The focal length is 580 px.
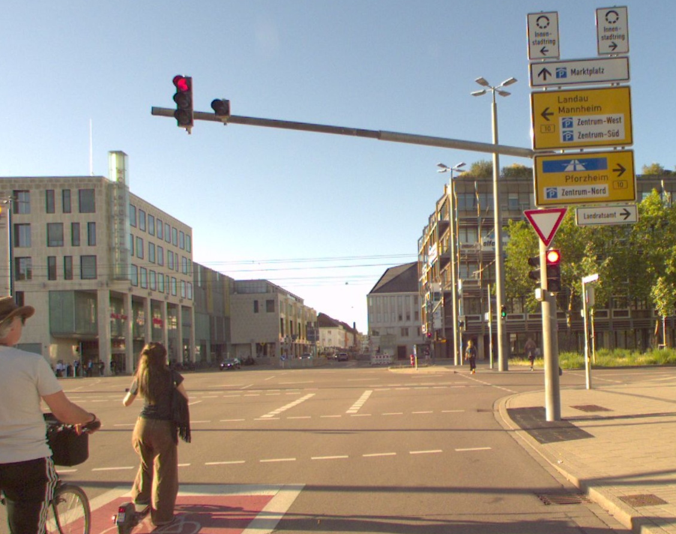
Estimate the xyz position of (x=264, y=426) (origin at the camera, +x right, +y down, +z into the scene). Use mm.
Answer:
(-1379, 3094, 11367)

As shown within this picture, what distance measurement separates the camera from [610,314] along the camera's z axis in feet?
208

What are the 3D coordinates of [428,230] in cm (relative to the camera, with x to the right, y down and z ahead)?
(1236, -466, 7754)

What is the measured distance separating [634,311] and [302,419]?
207 feet

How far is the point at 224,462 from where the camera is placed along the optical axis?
25.4 ft

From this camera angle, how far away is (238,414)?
44.6ft

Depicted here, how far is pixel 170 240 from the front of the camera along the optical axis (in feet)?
277

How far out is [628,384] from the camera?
59.5 ft

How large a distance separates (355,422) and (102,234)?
60719mm

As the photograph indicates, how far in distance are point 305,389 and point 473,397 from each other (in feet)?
25.4

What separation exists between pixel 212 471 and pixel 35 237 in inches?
2625

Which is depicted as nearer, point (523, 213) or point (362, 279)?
point (523, 213)

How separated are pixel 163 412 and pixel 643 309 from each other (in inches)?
2720

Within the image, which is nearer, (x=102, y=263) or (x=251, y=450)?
(x=251, y=450)

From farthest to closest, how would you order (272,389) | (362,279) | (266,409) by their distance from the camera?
1. (362,279)
2. (272,389)
3. (266,409)

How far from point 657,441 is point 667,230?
56.2m

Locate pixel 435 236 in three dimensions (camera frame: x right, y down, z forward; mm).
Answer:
(12042, -3476, 69801)

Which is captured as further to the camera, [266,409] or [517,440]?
[266,409]

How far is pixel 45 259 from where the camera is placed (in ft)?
218

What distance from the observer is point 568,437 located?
27.5ft

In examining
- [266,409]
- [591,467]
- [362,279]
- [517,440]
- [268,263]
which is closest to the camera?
[591,467]

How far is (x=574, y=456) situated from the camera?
279 inches

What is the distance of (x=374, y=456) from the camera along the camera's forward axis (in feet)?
25.7
